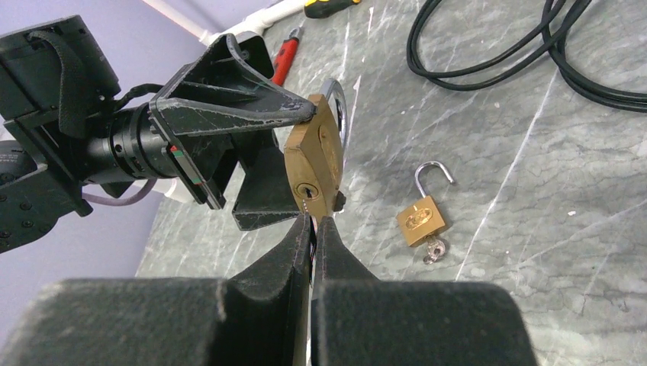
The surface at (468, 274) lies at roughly 24.8 centimeters from the camera.
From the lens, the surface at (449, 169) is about 29.0 centimeters away.
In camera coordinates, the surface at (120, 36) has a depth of 69.4 centimeters.
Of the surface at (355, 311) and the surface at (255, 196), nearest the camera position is the surface at (355, 311).
